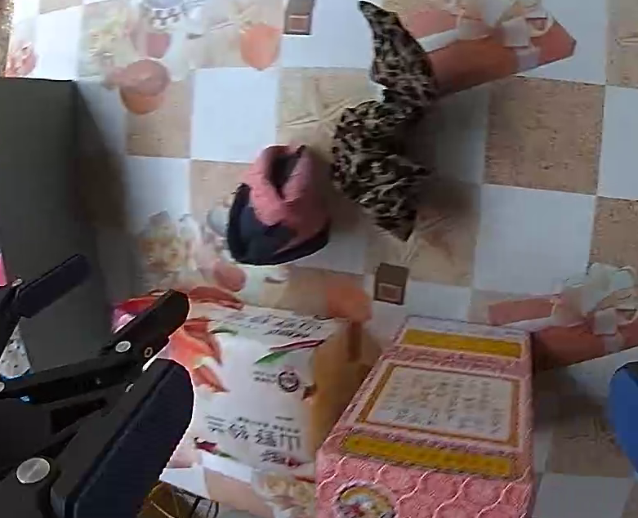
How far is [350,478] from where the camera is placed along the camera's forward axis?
0.558ft

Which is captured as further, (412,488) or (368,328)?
(368,328)

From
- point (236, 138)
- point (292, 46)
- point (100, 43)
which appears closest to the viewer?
point (292, 46)

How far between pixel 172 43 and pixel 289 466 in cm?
29.3

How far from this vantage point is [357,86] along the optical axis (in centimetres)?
28.6

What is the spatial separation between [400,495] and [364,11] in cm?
21.2

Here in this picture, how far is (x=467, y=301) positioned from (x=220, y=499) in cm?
28.4

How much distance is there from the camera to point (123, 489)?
8.4cm

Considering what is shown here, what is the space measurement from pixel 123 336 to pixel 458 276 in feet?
0.615

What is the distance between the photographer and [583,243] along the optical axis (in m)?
0.255

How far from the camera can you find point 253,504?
390mm

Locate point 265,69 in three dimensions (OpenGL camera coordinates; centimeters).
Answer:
(-3.7, 11.9, -30.6)

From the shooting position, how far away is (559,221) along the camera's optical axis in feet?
0.847

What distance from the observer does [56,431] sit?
6.47 inches

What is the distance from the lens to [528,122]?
0.830 feet

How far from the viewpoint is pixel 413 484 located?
16.2 centimetres

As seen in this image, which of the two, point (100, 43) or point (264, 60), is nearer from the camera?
point (264, 60)

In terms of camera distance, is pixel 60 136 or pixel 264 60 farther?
pixel 60 136

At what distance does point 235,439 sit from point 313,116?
205 mm

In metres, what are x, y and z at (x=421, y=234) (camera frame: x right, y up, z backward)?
(0.060, 0.014, -0.291)

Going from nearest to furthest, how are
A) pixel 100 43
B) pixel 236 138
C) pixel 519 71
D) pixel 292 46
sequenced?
pixel 519 71 → pixel 292 46 → pixel 236 138 → pixel 100 43

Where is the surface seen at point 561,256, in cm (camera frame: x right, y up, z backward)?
(13.7, 0.0, -26.2)

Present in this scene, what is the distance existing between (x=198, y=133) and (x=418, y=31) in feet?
0.536
